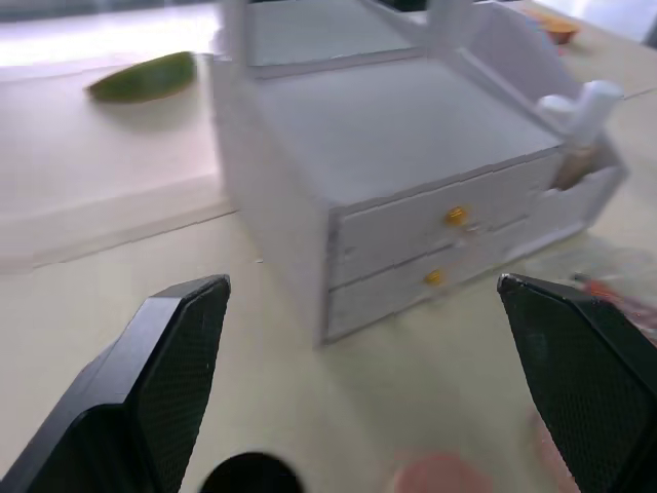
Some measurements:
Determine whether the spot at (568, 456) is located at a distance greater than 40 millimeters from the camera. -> Yep
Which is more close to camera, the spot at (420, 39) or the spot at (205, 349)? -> The spot at (205, 349) is closest.
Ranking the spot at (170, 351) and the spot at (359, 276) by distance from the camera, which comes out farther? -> Farther: the spot at (359, 276)
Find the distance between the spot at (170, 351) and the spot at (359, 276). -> I get 149 millimeters.
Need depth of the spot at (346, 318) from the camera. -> I'd estimate 239 millimeters.
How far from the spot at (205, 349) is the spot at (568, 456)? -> That's roughly 71 millimeters.
